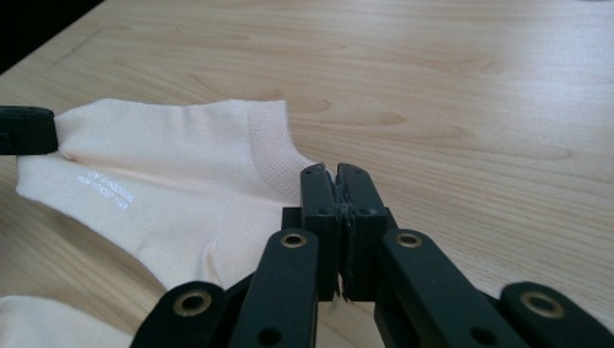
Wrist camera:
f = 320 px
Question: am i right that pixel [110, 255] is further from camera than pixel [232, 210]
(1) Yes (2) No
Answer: 1

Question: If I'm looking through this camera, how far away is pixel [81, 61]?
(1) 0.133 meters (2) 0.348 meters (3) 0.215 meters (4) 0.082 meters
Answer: 2

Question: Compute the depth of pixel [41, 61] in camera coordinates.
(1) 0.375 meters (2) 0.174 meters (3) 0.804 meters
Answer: 1

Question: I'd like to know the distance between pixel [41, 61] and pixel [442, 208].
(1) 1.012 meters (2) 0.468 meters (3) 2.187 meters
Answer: 2

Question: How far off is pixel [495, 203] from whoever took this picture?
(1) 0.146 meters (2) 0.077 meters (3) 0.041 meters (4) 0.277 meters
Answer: 1

